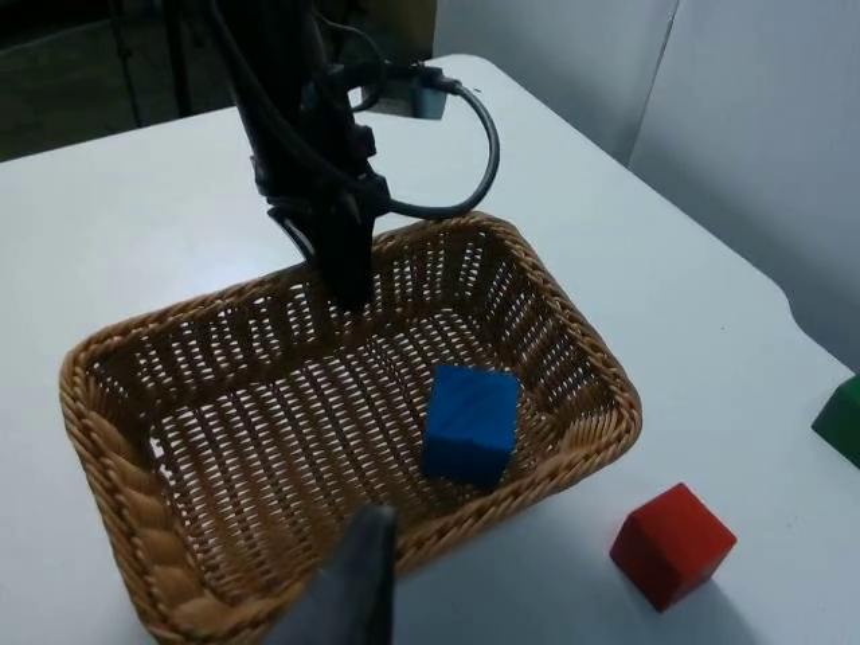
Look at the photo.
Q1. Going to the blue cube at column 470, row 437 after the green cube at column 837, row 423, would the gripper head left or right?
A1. left

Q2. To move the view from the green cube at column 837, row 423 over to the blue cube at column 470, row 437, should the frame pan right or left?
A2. left

